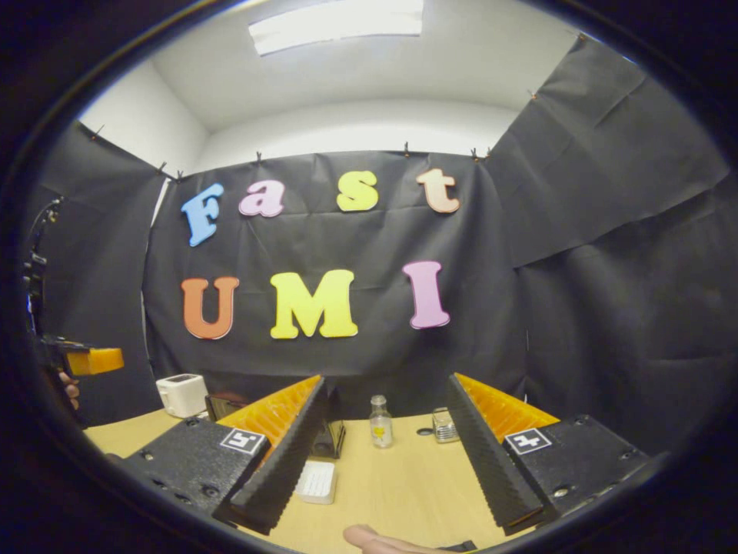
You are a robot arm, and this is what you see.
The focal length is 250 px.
Query: i need the depth for the spot at pixel 390,168
Result: About 1159 millimeters.
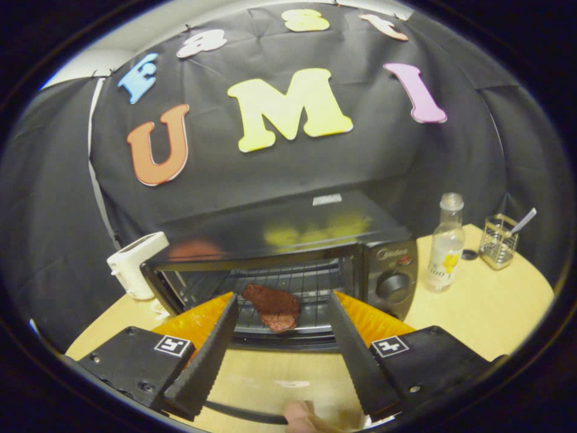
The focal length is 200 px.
Query: i need the depth for the spot at pixel 215,326
Result: About 89 millimeters.
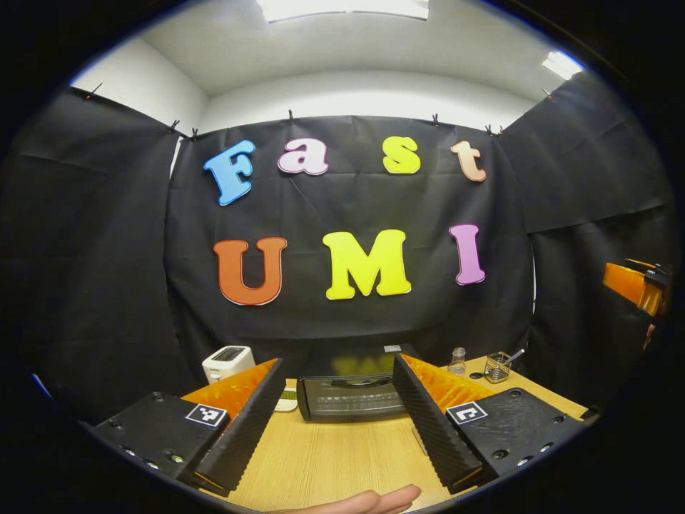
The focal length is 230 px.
Query: i need the depth for the spot at pixel 409,132
Result: About 949 millimeters.
